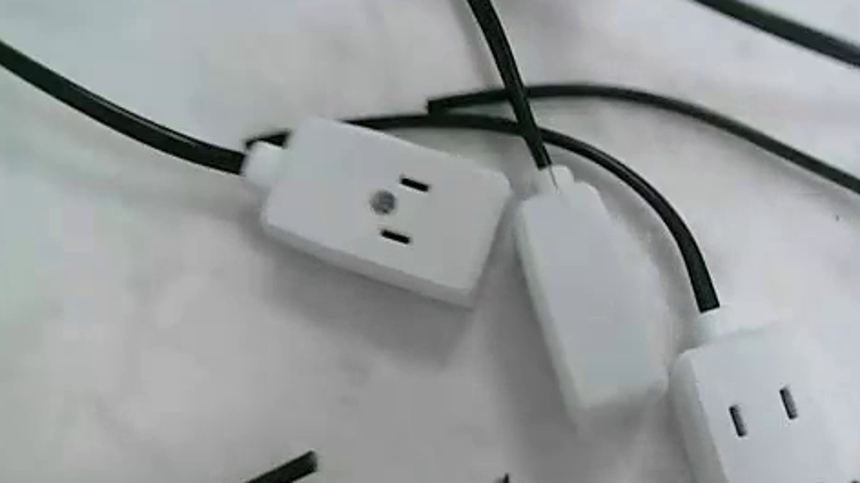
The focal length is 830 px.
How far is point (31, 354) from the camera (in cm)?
17.3
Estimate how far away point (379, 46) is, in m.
0.17
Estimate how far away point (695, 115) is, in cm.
17.7
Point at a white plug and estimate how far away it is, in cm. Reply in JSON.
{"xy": [578, 267], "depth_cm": 16.9}
